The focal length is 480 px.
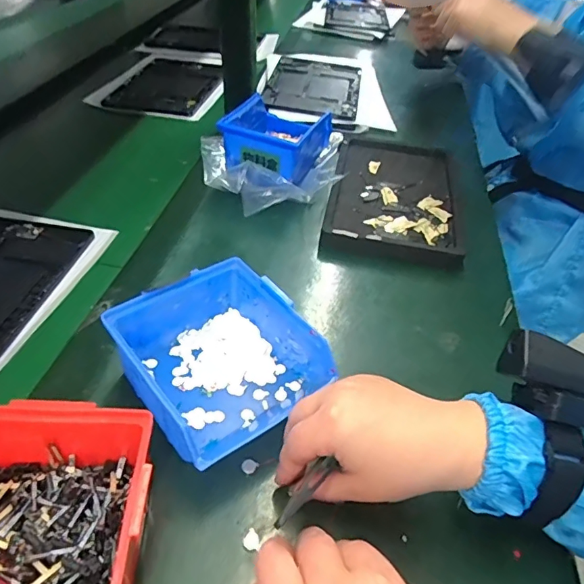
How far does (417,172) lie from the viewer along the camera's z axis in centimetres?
62.9

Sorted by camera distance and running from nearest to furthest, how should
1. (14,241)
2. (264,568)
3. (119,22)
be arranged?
1. (264,568)
2. (14,241)
3. (119,22)

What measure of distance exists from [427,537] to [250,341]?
0.647ft

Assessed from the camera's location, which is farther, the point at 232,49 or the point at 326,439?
the point at 232,49

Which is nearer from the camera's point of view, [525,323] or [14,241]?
[14,241]

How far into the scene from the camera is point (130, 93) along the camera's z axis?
784 millimetres

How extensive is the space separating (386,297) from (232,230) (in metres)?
0.189

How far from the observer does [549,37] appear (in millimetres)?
452

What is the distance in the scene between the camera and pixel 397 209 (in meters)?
0.570

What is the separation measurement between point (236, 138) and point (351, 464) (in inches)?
16.43

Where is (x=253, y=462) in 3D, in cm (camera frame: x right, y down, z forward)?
(-2.7, 12.0, 33.8)

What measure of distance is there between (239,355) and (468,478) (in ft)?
0.660

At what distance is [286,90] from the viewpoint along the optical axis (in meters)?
0.783

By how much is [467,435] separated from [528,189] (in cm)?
64.0

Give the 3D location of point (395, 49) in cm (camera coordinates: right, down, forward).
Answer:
(23.9, -56.3, 111.1)

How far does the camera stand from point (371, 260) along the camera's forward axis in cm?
50.6

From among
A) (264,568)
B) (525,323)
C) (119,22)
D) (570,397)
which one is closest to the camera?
(264,568)

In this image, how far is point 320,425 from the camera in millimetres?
273

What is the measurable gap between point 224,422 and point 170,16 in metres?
1.060

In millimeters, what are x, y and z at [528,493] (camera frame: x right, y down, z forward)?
(129, 110, 262)

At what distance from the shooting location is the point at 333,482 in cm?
28.5

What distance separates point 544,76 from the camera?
0.498m

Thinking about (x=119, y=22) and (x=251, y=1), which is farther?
(x=119, y=22)
